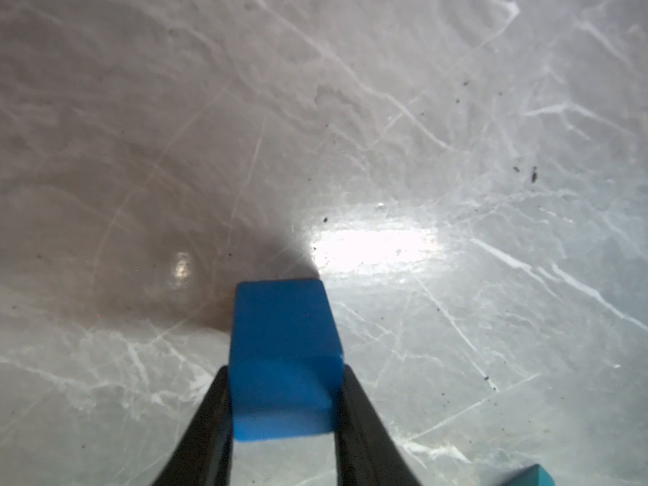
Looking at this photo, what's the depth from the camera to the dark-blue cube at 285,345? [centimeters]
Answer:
8.1
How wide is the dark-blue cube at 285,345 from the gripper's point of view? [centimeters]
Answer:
2.9
